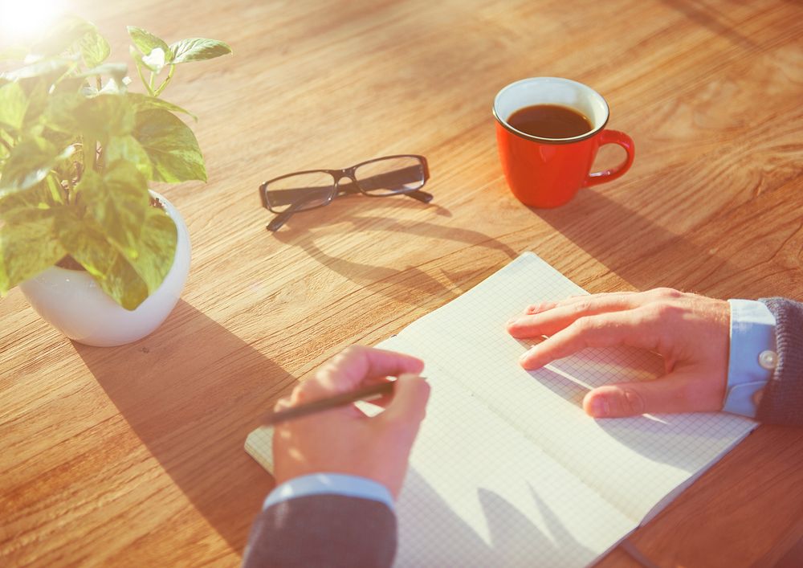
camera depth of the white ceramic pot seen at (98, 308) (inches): 29.1
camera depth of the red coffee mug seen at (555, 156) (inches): 33.3
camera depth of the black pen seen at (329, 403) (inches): 25.5
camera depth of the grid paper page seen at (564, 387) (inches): 29.4
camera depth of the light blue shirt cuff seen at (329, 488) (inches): 25.3
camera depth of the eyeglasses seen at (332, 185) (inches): 35.7
